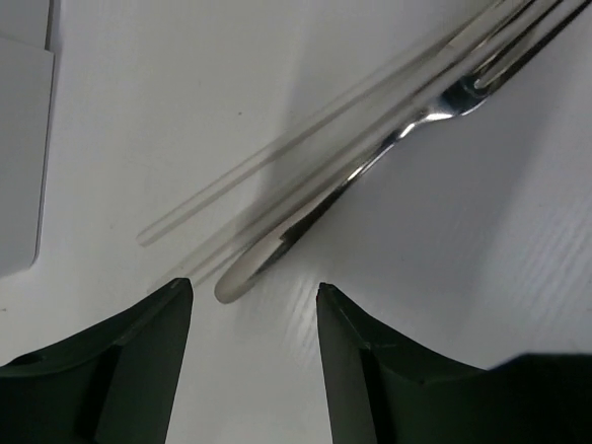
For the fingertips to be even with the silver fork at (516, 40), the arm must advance 2.8 inches.
